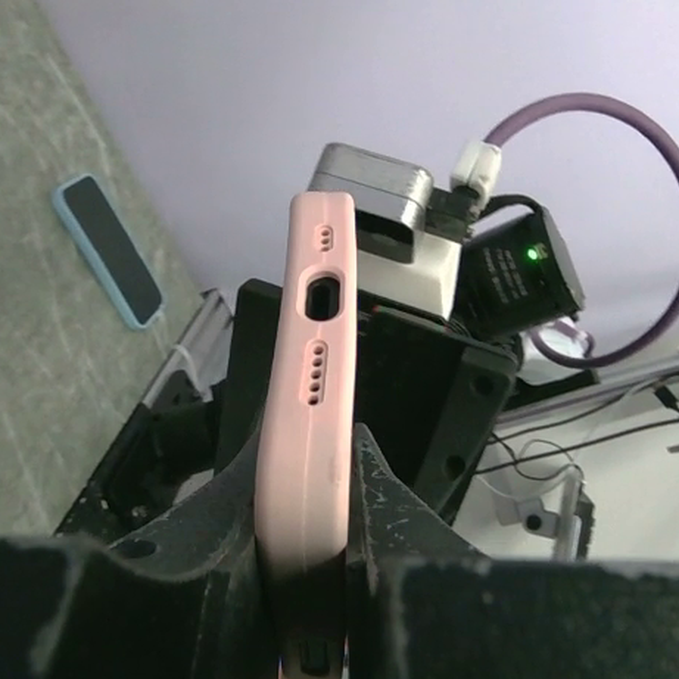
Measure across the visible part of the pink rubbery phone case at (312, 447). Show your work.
True size ≈ 1.3 cm
Endpoints: (260, 446), (351, 449)
Size in pixels = √((351 − 260)² + (449 − 446)²) = 91 px
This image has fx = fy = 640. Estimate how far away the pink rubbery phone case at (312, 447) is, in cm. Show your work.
Distance = focal length × true size / size in pixels = 640 × 1.3 / 91 = 9.1 cm
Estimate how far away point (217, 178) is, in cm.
76.3
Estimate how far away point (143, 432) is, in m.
0.573
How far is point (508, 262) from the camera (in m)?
0.301
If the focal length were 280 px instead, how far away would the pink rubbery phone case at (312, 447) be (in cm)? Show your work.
Distance = focal length × true size / size in pixels = 280 × 1.3 / 91 = 4.0 cm
